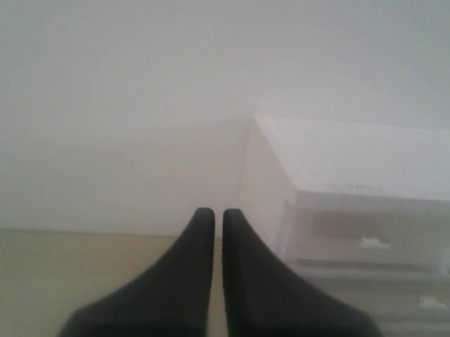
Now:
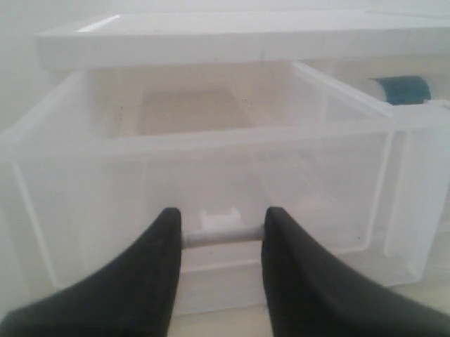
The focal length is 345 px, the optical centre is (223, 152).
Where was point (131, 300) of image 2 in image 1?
on the gripper
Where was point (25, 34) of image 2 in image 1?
[199, 122]
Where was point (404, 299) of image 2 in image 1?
on the gripper
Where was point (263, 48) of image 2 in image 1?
[435, 206]
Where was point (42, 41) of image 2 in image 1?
[309, 192]
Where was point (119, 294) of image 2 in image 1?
on the gripper
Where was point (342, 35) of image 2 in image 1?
out of view
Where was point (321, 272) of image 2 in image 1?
on the gripper
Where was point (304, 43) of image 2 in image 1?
out of view
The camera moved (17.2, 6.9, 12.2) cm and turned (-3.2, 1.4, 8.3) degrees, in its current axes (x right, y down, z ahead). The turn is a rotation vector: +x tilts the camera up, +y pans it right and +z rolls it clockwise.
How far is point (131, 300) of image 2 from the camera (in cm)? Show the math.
In image 1: it moves with the camera, so can't triangulate
Estimated depth: about 6.2 cm
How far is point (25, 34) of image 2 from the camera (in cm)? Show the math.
In image 1: (199, 122)
Lens distortion: small
With the camera's turn undone = (199, 122) rotated by (3.2, -1.4, -8.3) degrees = (185, 107)
Parallax in x = 185 - 25 = 160 px
Pixels from centre = 185 - 223 = -38 px
Depth = (focal length * move right - pixels from centre * move ahead) / parallax = (345 * 17.2 - (-38) * 12.2) / 160 = (5934 - (-463.6)) / 160 = 6397.6 / 160 = 40.0 cm
